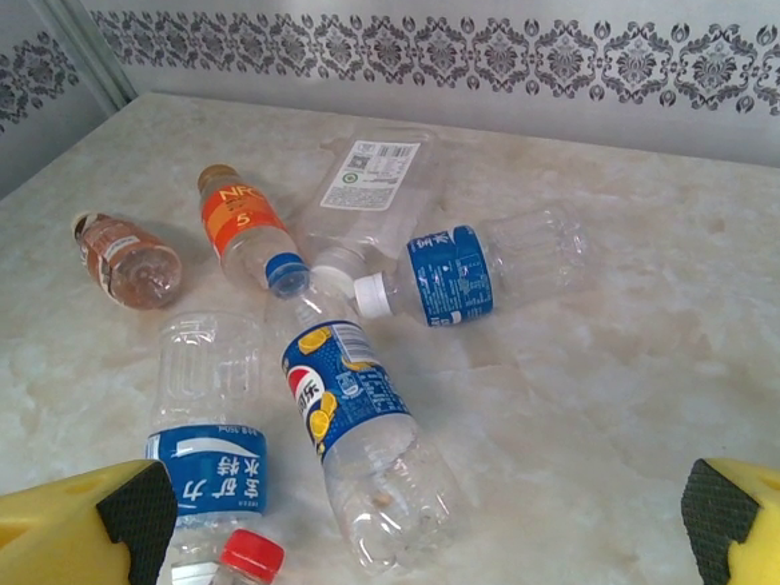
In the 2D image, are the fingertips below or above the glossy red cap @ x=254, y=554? The fingertips appear above the glossy red cap @ x=254, y=554 in the 2D image.
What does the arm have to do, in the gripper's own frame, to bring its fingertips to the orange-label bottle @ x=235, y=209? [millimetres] Go 150 millimeters left, 51 millimeters down and 329 millimeters forward.
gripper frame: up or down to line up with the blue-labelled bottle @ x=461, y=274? It's down in the gripper's frame.
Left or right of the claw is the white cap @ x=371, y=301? Left, as far as I can tell.
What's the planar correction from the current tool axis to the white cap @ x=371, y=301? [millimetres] In the gripper frame, pointing the fingers straight at the white cap @ x=371, y=301 calls for a shift of 37 millimeters left and 90 millimeters down.
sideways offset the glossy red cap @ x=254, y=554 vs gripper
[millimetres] My estimate is 86 millimeters left.
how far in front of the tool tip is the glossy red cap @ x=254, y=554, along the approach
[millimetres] I'd say 106 millimeters.
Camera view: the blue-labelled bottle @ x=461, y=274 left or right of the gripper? Should be right.
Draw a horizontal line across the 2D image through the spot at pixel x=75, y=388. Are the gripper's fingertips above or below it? The gripper's fingertips appear below the spot at pixel x=75, y=388 in the 2D image.
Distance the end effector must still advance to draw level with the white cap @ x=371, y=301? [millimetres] About 247 millimeters.
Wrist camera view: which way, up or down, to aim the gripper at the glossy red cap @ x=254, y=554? Down from the camera's view.
